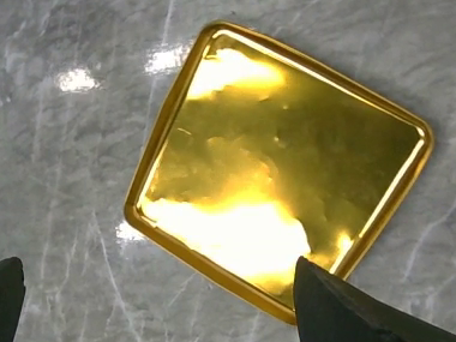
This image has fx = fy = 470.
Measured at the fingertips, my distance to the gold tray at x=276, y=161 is 220 millimetres.
